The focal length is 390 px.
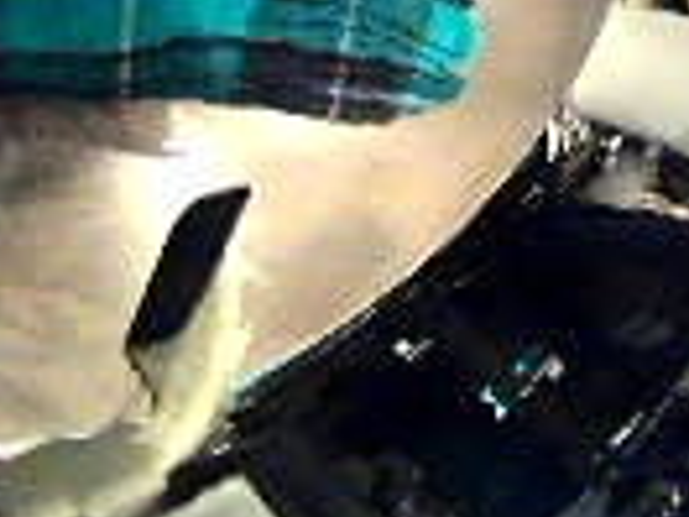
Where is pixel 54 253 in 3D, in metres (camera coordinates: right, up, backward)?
(-0.061, -0.005, -0.077)

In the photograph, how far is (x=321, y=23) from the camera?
0.216 feet

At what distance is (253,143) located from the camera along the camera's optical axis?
0.085m

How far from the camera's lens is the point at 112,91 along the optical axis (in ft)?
0.186

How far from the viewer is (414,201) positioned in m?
0.137

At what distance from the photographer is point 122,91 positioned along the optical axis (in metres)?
0.058

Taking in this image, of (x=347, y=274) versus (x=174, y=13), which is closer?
(x=174, y=13)

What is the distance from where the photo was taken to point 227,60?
62 mm

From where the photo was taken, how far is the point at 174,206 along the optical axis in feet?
0.280

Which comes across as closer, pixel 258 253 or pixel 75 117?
pixel 75 117

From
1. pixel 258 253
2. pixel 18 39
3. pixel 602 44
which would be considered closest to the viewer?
pixel 18 39

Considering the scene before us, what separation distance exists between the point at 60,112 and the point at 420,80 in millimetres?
79

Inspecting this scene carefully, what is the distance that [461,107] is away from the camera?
0.403 ft

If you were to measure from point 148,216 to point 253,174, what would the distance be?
1.02 inches

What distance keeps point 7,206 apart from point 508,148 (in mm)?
168

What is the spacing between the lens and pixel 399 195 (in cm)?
13.0

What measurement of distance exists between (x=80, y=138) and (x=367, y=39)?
0.202 ft

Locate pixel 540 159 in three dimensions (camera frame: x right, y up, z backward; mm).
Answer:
(166, 67, -324)

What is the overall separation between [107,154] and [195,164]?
19 millimetres

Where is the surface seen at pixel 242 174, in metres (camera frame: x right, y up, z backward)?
(-0.023, 0.018, -0.090)

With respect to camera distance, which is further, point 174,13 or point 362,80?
point 362,80

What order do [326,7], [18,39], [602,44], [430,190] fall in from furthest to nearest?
1. [602,44]
2. [430,190]
3. [326,7]
4. [18,39]

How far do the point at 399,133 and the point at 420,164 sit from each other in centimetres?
1.8
